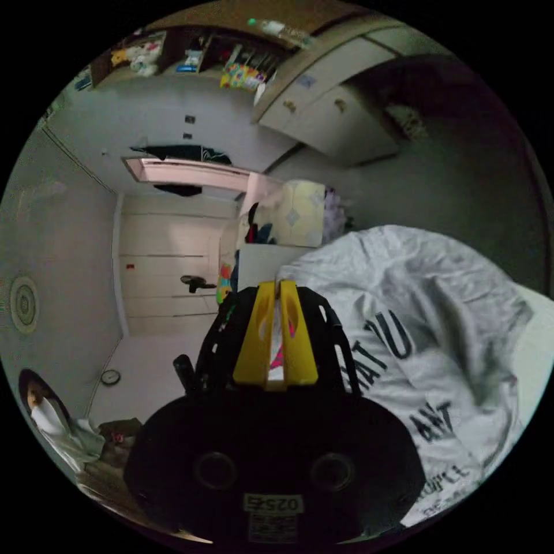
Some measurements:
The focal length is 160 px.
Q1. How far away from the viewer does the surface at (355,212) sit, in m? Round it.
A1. 0.93

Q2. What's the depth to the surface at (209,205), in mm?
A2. 2763

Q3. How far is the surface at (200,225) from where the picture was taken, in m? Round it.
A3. 2.81

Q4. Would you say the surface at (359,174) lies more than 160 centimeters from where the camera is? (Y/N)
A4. N.

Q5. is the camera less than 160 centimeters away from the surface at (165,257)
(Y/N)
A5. N.

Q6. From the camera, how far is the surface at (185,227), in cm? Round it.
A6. 268

